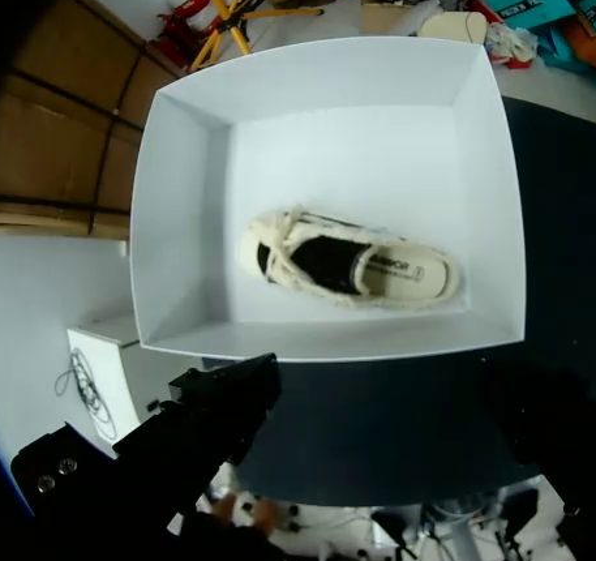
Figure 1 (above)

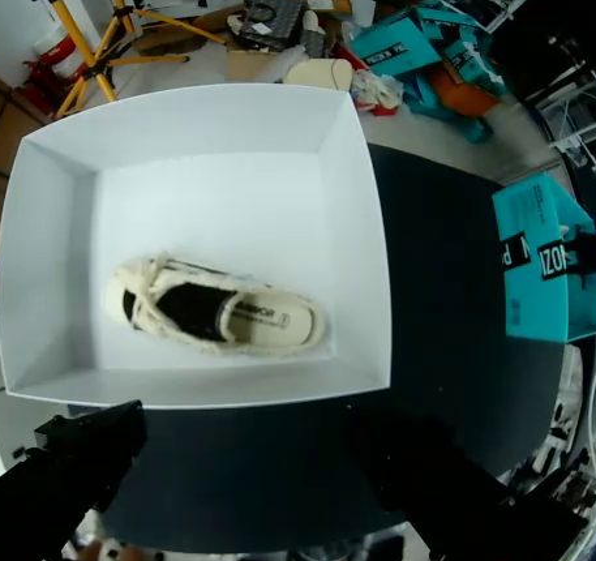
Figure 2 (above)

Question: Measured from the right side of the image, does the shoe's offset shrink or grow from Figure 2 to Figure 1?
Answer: shrink

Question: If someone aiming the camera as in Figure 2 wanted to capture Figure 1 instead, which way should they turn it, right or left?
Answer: left

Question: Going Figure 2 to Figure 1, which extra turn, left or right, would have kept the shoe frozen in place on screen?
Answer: right

